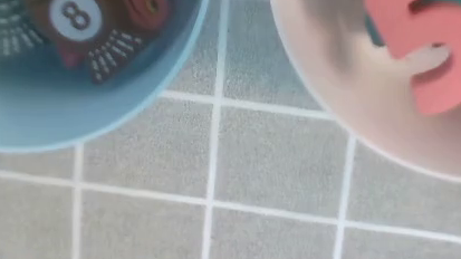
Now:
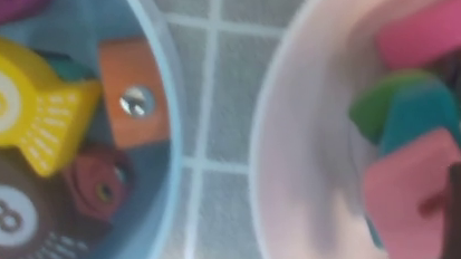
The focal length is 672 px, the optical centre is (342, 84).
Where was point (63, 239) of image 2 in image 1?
[122, 35]
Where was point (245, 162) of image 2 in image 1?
out of view
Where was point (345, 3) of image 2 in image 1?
out of view
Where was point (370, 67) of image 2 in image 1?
out of view
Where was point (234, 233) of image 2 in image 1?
[257, 50]
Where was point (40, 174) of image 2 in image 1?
out of view
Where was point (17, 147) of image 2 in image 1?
out of view
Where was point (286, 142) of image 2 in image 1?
out of view
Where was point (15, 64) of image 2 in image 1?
out of view
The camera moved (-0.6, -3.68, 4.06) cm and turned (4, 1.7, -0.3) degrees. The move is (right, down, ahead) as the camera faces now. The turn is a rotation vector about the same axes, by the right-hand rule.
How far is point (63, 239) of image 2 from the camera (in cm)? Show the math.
Same point in image 1: (122, 35)
Lens distortion: small
With the camera's turn undone = (122, 35) rotated by (-4, -1.7, 0.3) degrees = (100, 81)
Parallax in y = 81 - 239 = -158 px
Pixels from centre = 81 - 84 = -3 px
Depth = (focal length · move down - pixels from centre · move ahead) / parallax = (672 · (-3.68) - (-3) · 4.06) / (-158) = (-2472.96 - (-12.18)) / (-158) = -2460.78 / (-158) = 15.6 cm
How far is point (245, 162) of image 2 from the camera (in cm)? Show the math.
Same point in image 1: out of view, so can't triangulate
Depth ≈ 18.1 cm
